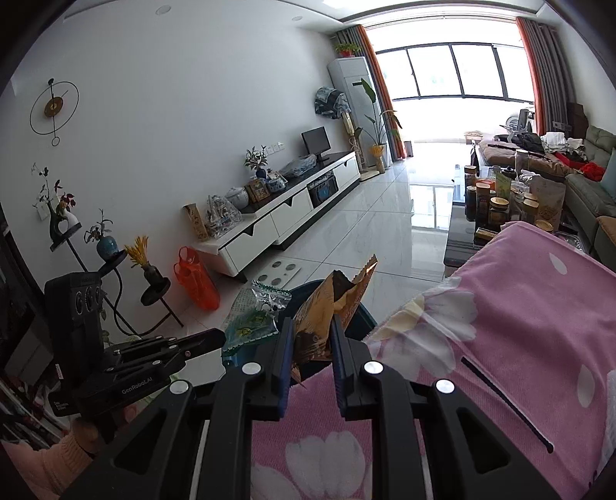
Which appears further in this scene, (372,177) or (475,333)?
(372,177)

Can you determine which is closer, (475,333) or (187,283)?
(475,333)

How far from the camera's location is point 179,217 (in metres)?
1.478

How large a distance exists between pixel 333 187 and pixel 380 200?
48.4 centimetres

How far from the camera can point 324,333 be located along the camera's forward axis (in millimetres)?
110

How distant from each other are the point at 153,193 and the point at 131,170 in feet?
0.797

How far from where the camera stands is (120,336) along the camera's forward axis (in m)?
1.162

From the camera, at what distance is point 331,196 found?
224.0 centimetres

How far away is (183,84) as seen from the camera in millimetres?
1222

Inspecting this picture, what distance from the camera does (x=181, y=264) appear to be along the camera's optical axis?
1361mm

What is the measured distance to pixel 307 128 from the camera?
92.72 inches

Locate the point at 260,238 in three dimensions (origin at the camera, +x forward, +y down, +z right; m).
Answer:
(1.684, -0.197, -0.367)

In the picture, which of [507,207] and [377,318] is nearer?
[507,207]

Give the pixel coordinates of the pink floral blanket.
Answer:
(519,307)

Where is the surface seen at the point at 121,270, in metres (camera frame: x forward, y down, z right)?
(1.170, 0.033, -1.220)

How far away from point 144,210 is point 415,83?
4.715m

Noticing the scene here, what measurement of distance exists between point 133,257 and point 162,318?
0.560 metres

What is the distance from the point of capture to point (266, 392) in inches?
2.76
